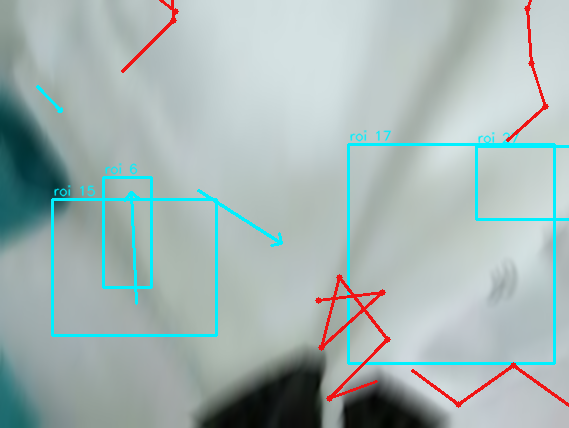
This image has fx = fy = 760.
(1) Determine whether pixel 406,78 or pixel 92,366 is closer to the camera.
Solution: pixel 406,78
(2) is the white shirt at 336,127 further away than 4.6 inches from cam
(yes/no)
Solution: yes
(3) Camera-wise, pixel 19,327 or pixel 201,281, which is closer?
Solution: pixel 201,281
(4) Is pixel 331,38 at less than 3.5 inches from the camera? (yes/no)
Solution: no
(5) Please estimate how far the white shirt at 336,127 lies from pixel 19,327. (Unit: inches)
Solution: 4.2 inches
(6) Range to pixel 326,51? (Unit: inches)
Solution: 6.6 inches
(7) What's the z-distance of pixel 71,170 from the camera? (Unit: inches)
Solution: 7.0 inches
